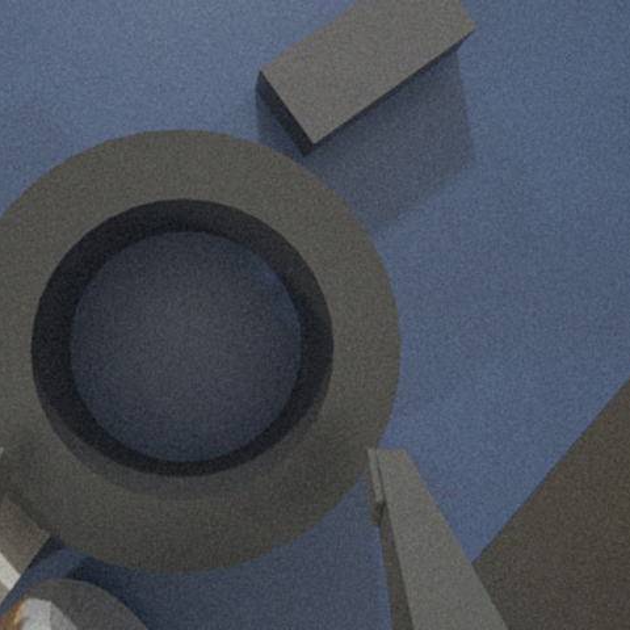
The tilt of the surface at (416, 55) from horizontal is 0°.
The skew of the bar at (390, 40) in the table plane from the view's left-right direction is 37°.
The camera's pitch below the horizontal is 78°.
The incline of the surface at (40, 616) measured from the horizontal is 78°.
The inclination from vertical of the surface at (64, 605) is 0°.
